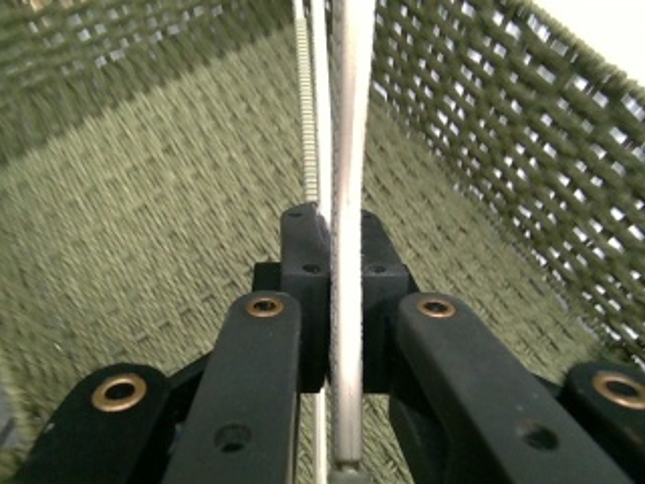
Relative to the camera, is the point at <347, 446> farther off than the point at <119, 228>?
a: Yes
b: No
b
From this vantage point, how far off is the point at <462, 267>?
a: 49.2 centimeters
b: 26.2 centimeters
b
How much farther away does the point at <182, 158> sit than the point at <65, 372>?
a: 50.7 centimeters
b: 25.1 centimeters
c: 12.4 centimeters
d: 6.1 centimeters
d
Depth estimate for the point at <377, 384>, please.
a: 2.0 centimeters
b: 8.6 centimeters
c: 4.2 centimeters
b
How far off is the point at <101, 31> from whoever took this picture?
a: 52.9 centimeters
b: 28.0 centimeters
b
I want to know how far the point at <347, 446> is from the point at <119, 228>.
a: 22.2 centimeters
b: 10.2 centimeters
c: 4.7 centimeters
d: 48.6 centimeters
a
